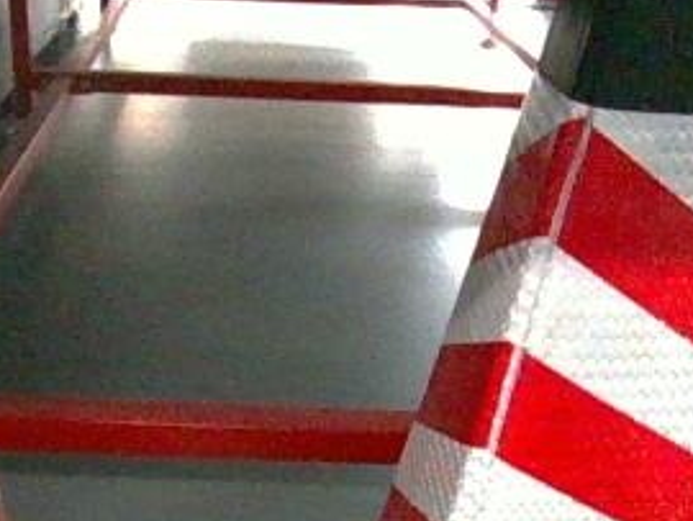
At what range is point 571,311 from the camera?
58.3 cm

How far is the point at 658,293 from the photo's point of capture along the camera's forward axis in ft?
1.92

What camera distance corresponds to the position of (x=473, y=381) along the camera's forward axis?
63.1 cm

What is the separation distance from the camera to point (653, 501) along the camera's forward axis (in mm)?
623

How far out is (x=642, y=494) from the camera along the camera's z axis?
621 millimetres

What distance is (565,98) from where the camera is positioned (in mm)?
572

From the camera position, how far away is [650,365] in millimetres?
597

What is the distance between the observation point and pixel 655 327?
591 mm

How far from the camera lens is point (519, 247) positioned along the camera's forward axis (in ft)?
1.96
